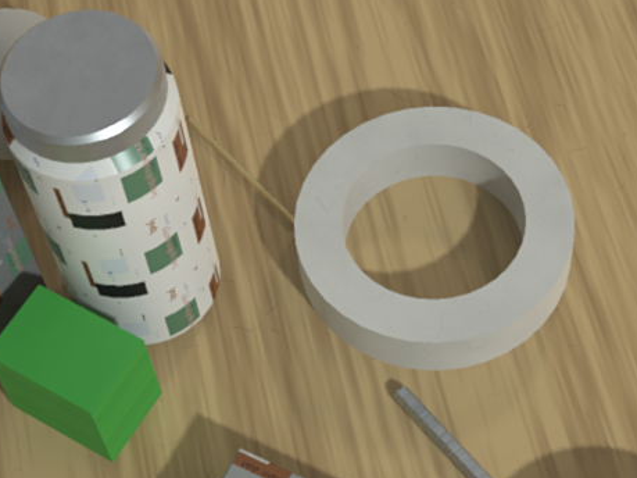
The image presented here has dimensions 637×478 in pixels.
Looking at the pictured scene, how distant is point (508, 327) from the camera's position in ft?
2.046

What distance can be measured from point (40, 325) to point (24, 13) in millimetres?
150

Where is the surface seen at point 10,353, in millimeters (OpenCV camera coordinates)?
(-120, 45, 605)

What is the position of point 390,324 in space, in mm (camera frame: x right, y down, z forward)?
(29, 34, 625)

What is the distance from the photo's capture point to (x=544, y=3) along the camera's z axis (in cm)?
73.6

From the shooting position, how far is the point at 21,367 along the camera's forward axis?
601mm

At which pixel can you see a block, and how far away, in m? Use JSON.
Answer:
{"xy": [75, 373], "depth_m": 0.598}

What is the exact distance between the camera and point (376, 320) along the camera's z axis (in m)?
0.627

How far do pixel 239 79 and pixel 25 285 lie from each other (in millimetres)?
149

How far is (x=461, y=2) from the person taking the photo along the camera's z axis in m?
0.740

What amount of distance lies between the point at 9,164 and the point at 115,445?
157mm

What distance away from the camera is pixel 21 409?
0.641 metres

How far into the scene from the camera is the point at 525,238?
2.107 feet

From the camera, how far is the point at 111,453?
0.623 m
